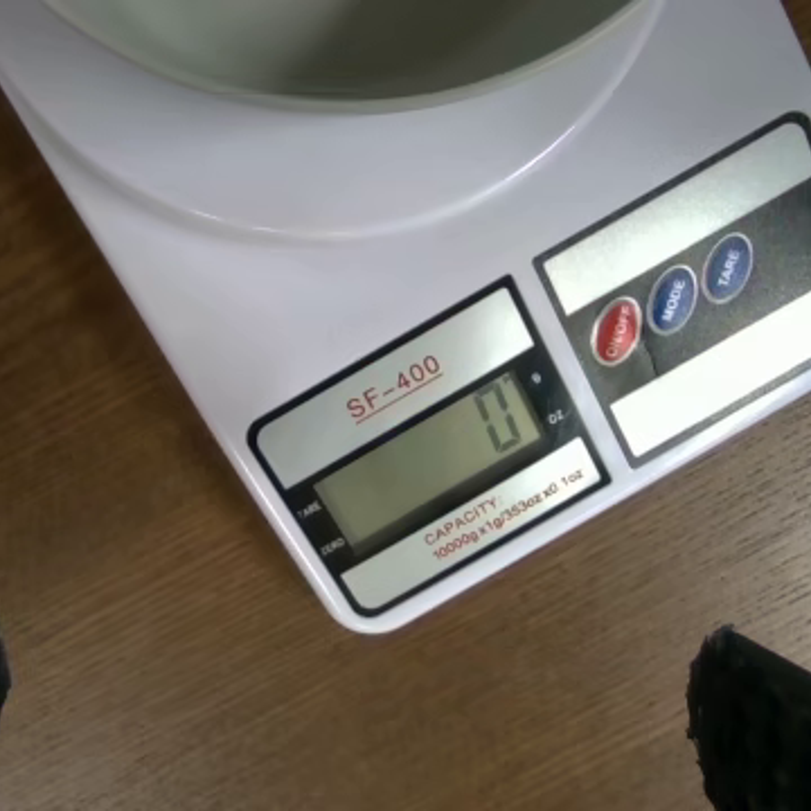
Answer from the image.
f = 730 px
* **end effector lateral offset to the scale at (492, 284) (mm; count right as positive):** +29
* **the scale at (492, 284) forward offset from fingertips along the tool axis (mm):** 85
